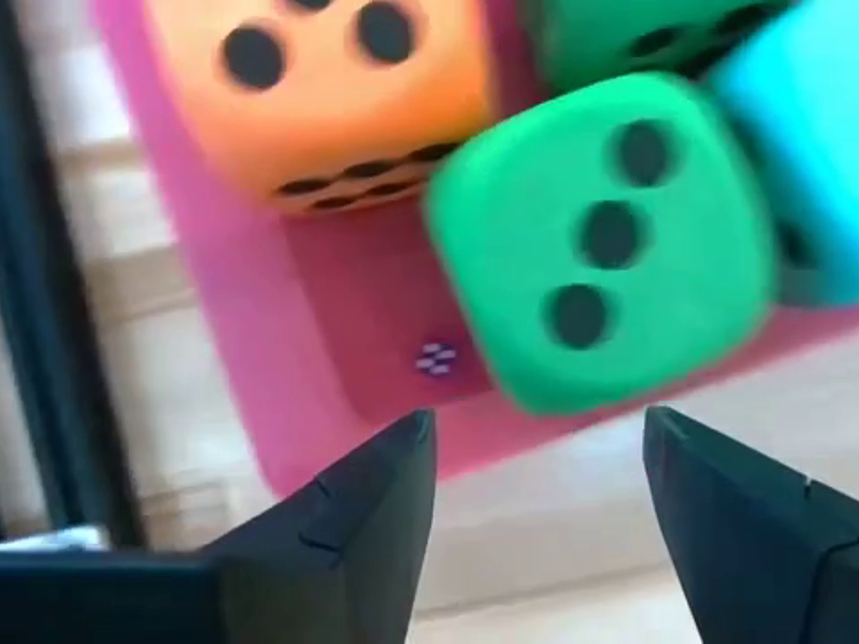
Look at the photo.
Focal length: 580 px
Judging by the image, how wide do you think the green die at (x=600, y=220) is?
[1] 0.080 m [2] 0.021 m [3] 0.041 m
[1]
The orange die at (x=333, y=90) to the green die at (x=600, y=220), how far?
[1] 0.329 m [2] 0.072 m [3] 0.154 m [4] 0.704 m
[2]
